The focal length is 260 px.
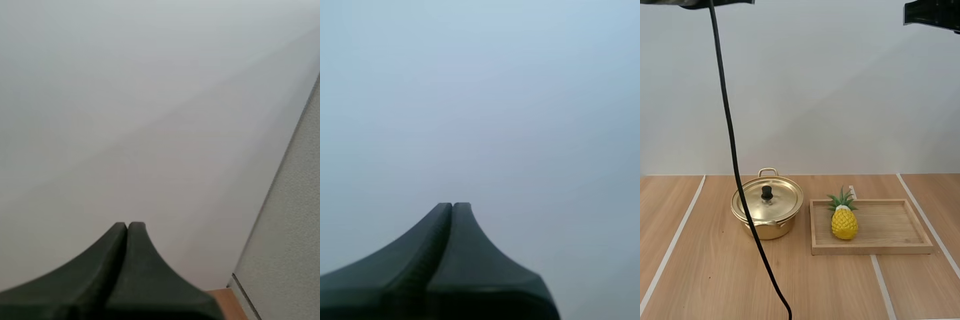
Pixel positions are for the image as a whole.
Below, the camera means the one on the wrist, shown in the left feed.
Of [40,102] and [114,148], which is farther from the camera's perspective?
[114,148]

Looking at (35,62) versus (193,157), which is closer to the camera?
(35,62)

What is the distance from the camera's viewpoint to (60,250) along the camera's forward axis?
0.467 metres

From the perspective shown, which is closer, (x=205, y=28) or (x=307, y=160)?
(x=205, y=28)

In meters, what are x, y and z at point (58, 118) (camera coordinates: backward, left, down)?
(-0.356, 0.140, -0.058)

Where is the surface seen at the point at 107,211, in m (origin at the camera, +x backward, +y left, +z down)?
(-0.455, 0.094, 0.091)

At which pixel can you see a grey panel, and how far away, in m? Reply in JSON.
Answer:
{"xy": [316, 200], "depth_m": 0.450}

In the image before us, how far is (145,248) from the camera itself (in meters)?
0.090

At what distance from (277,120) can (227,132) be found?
10.2 centimetres

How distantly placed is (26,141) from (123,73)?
0.164 metres

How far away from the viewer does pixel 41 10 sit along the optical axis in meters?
0.292

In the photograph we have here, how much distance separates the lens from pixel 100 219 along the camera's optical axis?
459mm

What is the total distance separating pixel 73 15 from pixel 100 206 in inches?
11.36

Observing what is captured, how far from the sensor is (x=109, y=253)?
0.270 feet

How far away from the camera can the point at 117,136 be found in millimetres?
395

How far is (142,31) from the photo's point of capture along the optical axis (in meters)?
0.334

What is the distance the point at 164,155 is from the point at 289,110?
241 mm

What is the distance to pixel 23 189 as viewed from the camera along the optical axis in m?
0.392
